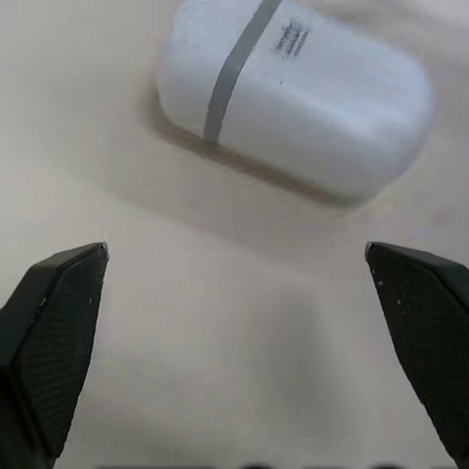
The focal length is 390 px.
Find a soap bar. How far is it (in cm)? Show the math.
Location: (267, 78)
Edge pixels: (169, 36), (421, 144)
Size in the image = √((421 - 169)² + (144 - 36)²) = 274 px
Real size ≈ 10.4 cm
Depth = focal length · real size / size in the image = 390 · 10.4 / 274 = 14.8 cm
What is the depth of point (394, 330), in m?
0.088
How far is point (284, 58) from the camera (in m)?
0.142
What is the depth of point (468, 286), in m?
0.068
